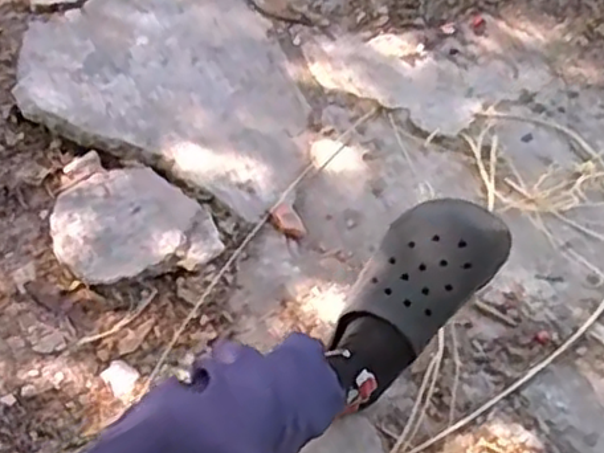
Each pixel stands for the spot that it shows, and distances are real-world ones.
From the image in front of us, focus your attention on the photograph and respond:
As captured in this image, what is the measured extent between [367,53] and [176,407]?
1.053 meters

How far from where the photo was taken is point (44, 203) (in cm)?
111.4

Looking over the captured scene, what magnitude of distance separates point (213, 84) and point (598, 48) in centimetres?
66.8

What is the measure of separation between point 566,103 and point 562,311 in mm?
412

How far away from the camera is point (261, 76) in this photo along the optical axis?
1.348 metres

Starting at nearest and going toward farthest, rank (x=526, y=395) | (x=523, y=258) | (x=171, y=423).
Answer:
(x=171, y=423) → (x=526, y=395) → (x=523, y=258)

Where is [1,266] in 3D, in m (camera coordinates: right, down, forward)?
(-0.407, 0.054, 1.046)

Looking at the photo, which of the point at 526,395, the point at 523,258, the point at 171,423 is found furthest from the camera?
the point at 523,258

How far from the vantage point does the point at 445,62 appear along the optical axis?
1.457 m

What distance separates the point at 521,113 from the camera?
139.3 centimetres

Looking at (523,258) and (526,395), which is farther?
(523,258)

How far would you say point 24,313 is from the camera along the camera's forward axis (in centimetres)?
101.9

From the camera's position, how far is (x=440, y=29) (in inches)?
59.22

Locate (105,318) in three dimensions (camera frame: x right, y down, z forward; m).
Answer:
(-0.258, 0.121, 1.028)

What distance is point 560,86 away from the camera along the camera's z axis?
4.750ft

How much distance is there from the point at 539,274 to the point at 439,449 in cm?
32.9

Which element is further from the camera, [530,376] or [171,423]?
[530,376]

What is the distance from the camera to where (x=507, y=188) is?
1.288 m

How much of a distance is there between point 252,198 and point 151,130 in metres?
0.180

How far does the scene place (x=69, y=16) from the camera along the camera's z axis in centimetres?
130.6

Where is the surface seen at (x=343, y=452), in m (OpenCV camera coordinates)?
(0.045, 0.254, 0.908)

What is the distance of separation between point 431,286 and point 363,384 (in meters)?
0.133
